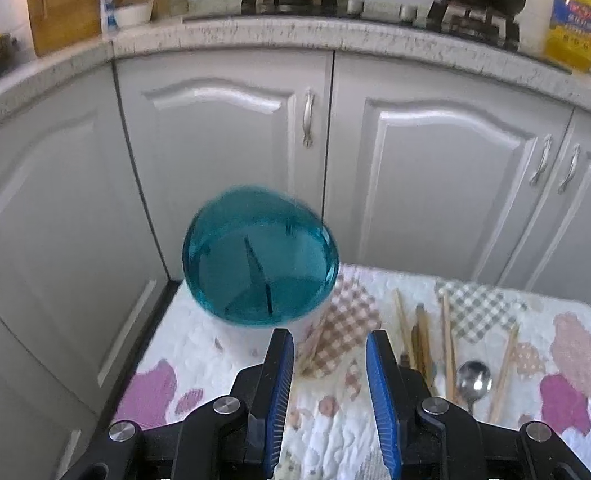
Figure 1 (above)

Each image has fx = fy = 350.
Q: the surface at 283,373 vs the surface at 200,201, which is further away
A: the surface at 200,201
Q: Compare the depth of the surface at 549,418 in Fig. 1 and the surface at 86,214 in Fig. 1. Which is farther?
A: the surface at 86,214 in Fig. 1
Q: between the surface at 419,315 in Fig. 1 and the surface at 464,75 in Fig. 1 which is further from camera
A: the surface at 464,75 in Fig. 1
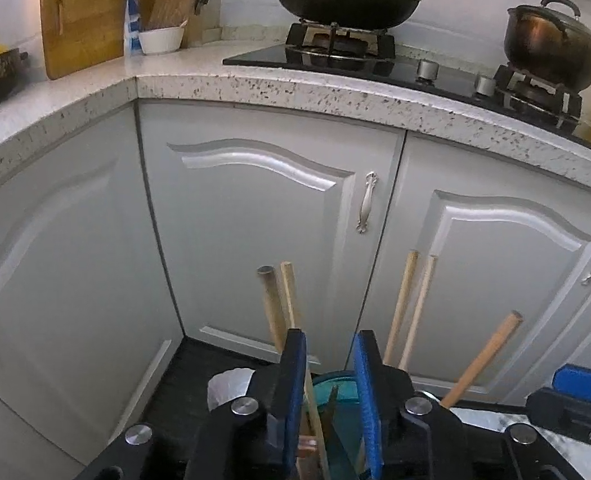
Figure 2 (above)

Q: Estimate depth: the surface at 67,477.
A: 17.3 inches
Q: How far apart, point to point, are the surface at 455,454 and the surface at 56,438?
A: 26.4 inches
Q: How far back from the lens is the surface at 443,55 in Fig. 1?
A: 17.8 inches
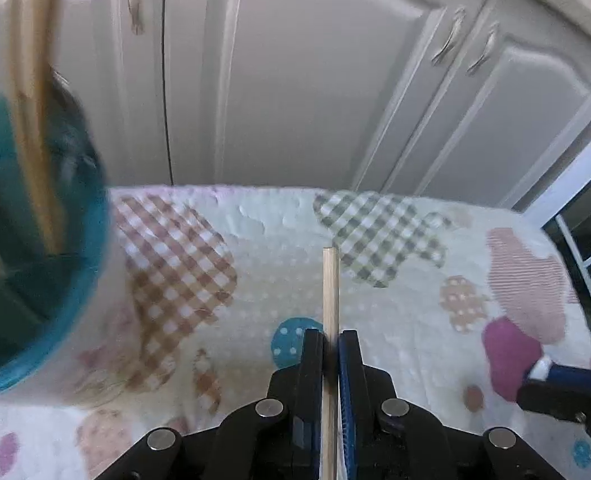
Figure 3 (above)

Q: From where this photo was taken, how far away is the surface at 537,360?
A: 9.5 inches
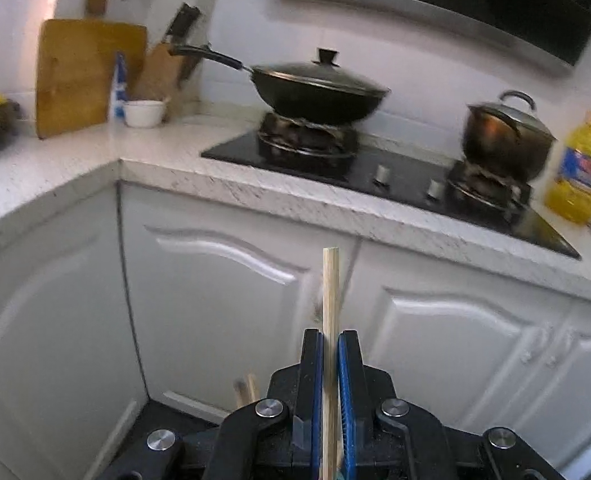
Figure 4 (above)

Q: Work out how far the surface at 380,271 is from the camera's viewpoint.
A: 22.1 inches
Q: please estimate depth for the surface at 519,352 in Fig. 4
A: 22.5 inches
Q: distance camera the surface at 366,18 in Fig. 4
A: 34.0 inches
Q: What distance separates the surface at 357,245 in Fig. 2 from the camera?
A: 23.2 inches
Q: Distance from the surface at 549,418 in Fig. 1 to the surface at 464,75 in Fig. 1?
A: 20.3 inches
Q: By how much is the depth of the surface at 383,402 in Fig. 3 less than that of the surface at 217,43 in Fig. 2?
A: 30.3 inches
